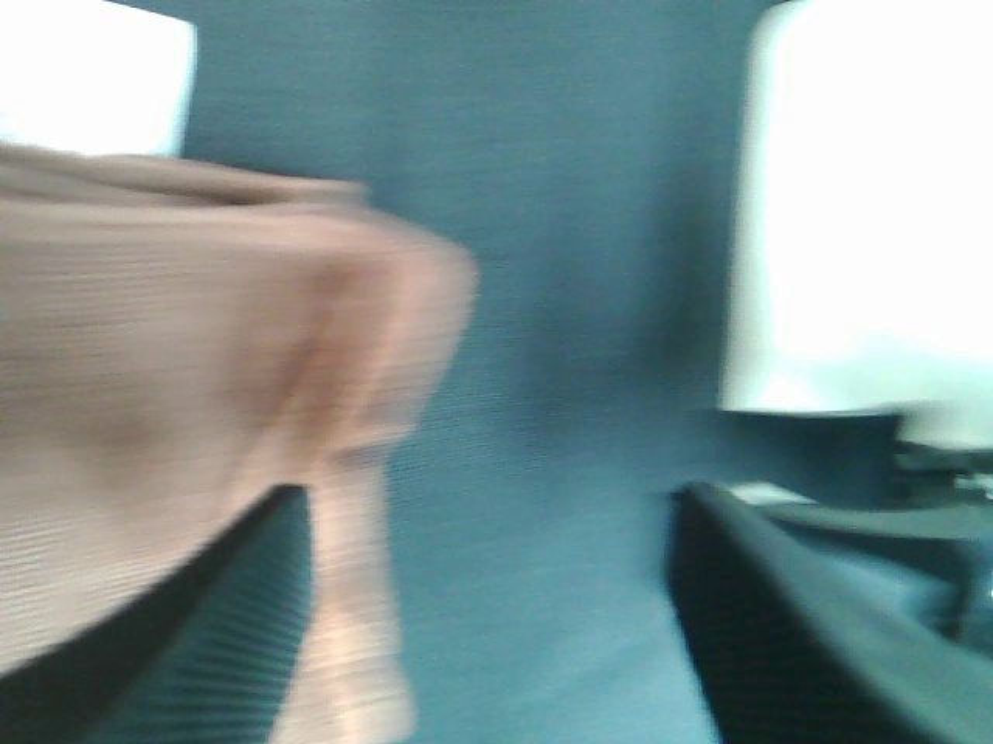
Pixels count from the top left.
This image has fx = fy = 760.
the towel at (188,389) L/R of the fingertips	left
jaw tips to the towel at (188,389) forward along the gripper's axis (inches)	2.2
